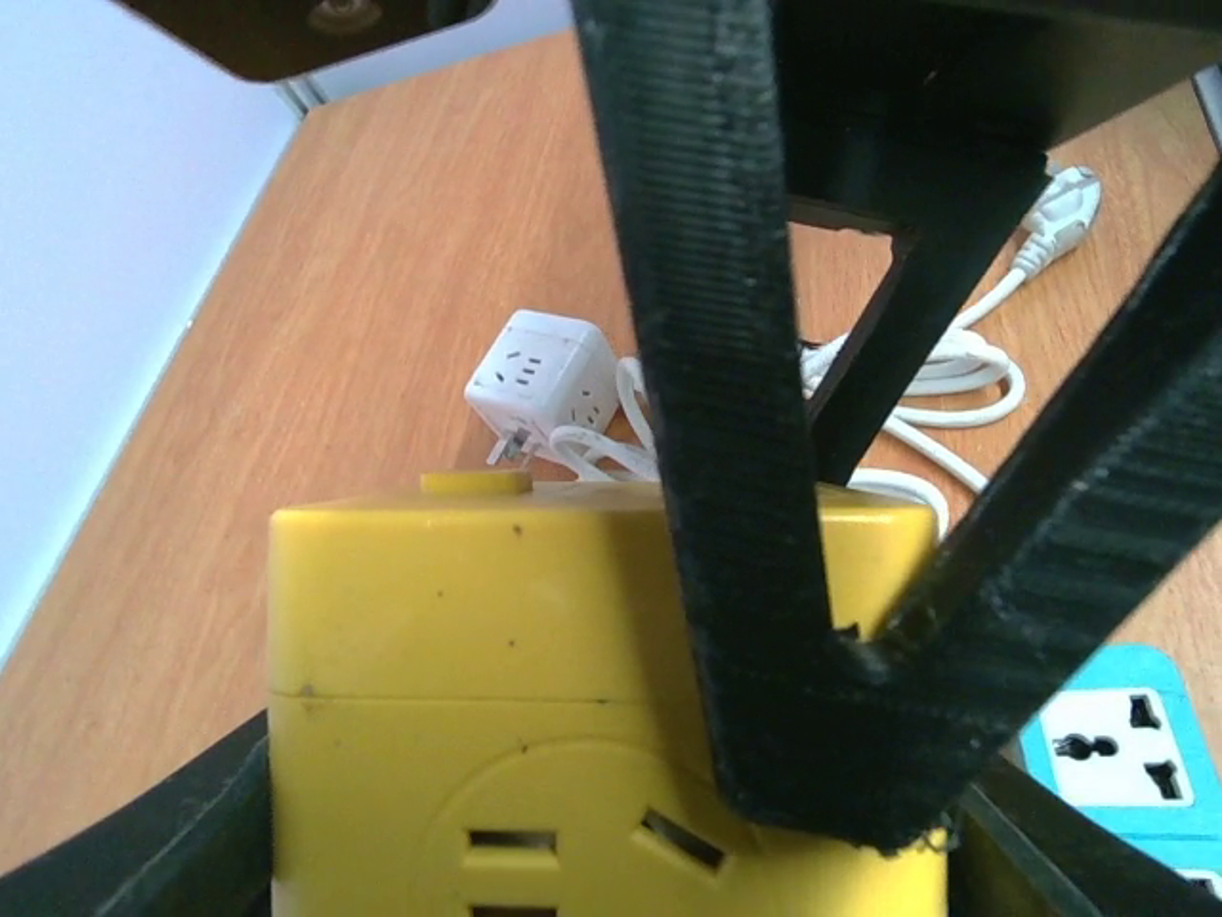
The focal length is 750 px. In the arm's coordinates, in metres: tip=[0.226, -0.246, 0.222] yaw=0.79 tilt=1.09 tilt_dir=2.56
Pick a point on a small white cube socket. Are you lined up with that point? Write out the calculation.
Small white cube socket: pixel (545, 381)
Where the gripper would land, going straight down: (610, 717)
Error right in the picture ≈ -0.095 m
Error up in the picture ≈ 0.203 m
Picture right, in the arm's axes = (cos(yaw), sin(yaw)) = (cos(0.79), sin(0.79)) = (0.704, 0.710)
Picture up, in the arm's axes = (-sin(yaw), cos(yaw)) = (-0.710, 0.704)
Move = error right * picture right + error up * picture up = -0.095 * (0.704, 0.710) + 0.203 * (-0.710, 0.704) = (-0.211, 0.075) m
Goal = tip + move = (0.226, -0.246) + (-0.211, 0.075) = (0.015, -0.171) m
Length of the move = sqrt((-0.211)^2 + 0.075^2) = 0.224 m
Lined up (within 0.02 m)? 0.224 >= 0.02, so no
